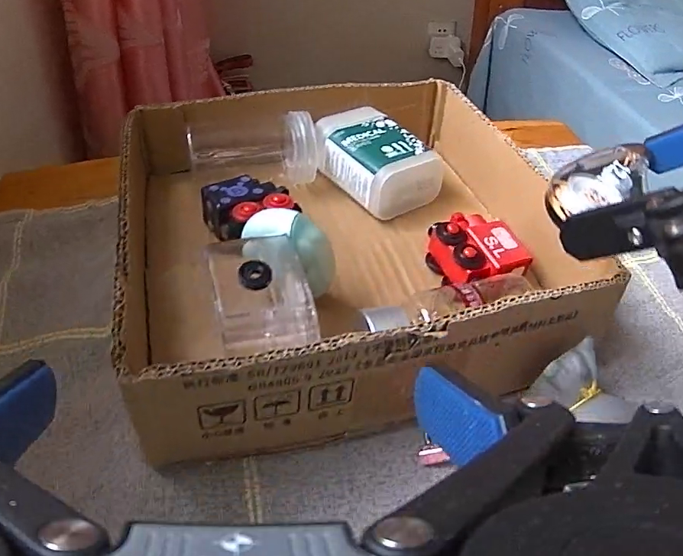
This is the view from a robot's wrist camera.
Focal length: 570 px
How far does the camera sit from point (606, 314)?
From where the picture was taken, point (606, 314) is about 28.3 cm away.
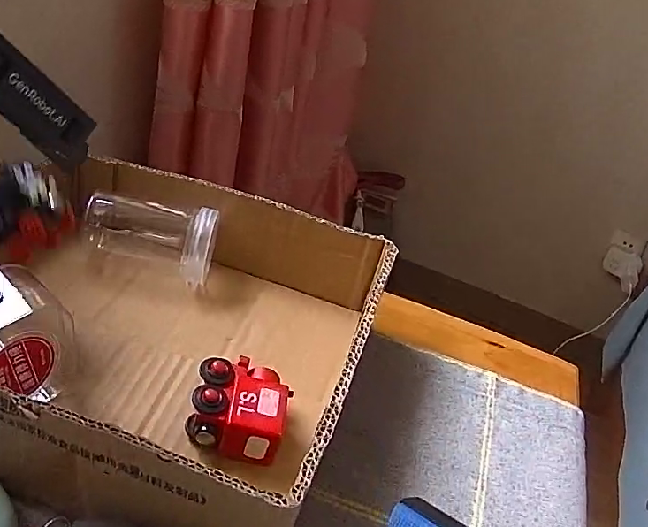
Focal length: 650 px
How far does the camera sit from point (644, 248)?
From where the picture was taken, point (644, 248) is about 139.7 cm away.
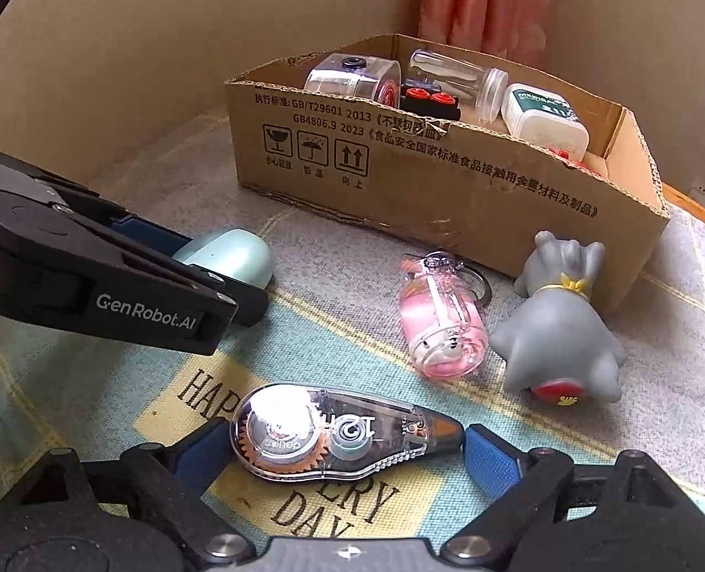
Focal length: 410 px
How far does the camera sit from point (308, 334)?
From where the picture was taken, point (308, 334) is about 19.0 cm away.
